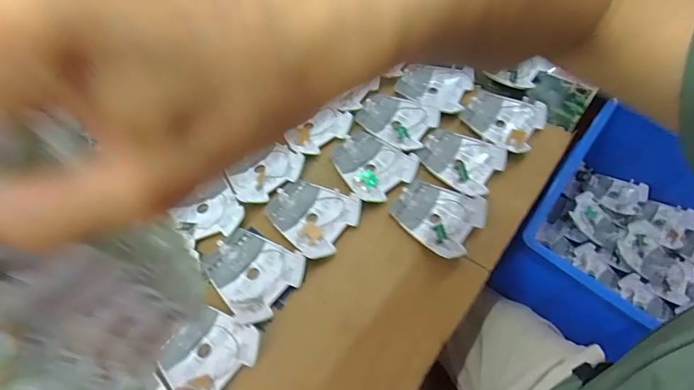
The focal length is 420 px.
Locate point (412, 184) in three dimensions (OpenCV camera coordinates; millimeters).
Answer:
(89, -14, 564)

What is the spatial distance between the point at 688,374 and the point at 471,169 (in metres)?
0.402

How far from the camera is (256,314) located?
48.1 cm

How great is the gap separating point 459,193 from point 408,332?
0.638 ft

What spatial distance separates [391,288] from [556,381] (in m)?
0.271

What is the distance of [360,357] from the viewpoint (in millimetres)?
478

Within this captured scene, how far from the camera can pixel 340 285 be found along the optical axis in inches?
20.36

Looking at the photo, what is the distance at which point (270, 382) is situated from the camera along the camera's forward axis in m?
0.454

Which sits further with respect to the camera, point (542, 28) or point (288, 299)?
point (288, 299)

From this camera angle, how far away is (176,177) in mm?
124

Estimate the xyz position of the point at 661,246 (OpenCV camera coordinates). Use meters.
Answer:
(0.620, 0.101, 0.809)

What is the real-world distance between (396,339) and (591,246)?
21.14 inches

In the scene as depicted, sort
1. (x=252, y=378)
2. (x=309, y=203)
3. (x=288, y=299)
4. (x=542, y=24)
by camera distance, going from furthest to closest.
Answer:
(x=309, y=203) > (x=288, y=299) > (x=252, y=378) > (x=542, y=24)

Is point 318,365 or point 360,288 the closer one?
point 318,365

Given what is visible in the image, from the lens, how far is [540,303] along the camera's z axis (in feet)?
2.146

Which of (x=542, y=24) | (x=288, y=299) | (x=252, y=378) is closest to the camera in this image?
(x=542, y=24)

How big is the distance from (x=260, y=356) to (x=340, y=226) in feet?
0.590

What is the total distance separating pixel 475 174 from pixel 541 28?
0.344m

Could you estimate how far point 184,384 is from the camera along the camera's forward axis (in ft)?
1.477

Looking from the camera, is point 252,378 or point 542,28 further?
point 252,378

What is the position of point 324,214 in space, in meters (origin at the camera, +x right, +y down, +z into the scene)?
(-0.029, 0.026, 0.556)

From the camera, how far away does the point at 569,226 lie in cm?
83.6

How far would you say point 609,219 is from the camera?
854mm
